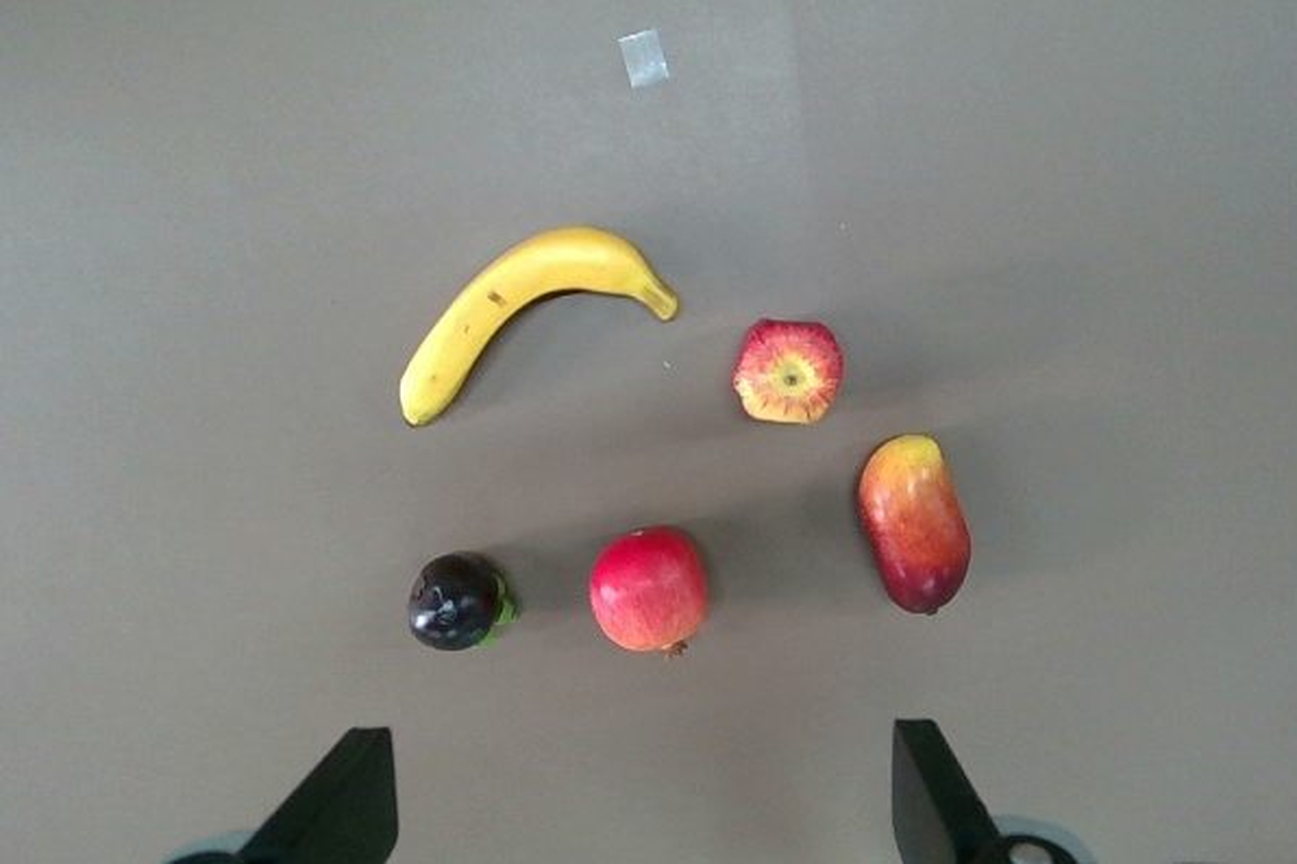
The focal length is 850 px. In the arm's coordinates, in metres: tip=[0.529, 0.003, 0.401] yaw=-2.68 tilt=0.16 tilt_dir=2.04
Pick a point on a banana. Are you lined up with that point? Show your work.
Banana: at (505, 284)
Spot straight below the gripper: (685, 366)
Error right in the picture ≈ -0.107 m
Error up in the picture ≈ 0.059 m
Picture right, in the arm's axes = (cos(yaw), sin(yaw)) = (cos(-2.68), sin(-2.68)) = (-0.895, -0.445)
Picture up, in the arm's axes = (-sin(yaw), cos(yaw)) = (0.445, -0.895)
Move = error right × picture right + error up × picture up = -0.107 × (-0.895, -0.445) + 0.059 × (0.445, -0.895) = (0.122, -0.005) m
New position = tip + move = (0.529, 0.003) + (0.122, -0.005) = (0.651, -0.002) m
Length of the move = √(0.122² + (-0.005)²) = 0.122 m
Lined up (within 0.02 m)? 0.122 ≥ 0.02, so no
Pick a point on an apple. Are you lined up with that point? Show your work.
Apple: at (786, 371)
Spot straight below the gripper: (685, 366)
Error right in the picture ≈ 0.060 m
Error up in the picture ≈ 0.007 m
Picture right, in the arm's axes = (cos(yaw), sin(yaw)) = (cos(-2.68), sin(-2.68)) = (-0.895, -0.445)
Picture up, in the arm's axes = (-sin(yaw), cos(yaw)) = (0.445, -0.895)
Move = error right × picture right + error up × picture up = 0.060 × (-0.895, -0.445) + 0.007 × (0.445, -0.895) = (-0.051, -0.033) m
New position = tip + move = (0.529, 0.003) + (-0.051, -0.033) = (0.478, -0.030) m
Length of the move = √((-0.051)² + (-0.033)²) = 0.061 m
Lined up (within 0.02 m)? 0.061 ≥ 0.02, so no
